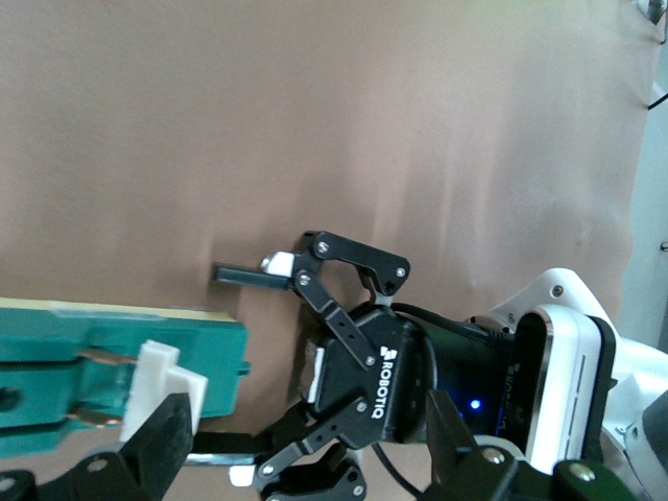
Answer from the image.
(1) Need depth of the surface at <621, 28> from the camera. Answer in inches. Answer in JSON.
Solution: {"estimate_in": 17.9}
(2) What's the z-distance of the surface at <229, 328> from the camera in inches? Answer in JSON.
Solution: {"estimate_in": 7.7}
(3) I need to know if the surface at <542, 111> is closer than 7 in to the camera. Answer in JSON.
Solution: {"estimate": false}
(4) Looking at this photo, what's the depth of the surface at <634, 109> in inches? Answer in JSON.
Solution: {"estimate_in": 19.7}
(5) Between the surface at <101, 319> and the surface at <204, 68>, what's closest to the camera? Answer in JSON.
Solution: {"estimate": "surface at <101, 319>"}
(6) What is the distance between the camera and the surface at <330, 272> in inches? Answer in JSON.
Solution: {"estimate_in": 10.3}
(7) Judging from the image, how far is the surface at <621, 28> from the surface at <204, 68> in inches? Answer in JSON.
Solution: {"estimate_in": 19.4}
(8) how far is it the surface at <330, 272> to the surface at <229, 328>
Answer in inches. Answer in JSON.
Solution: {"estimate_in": 3.4}
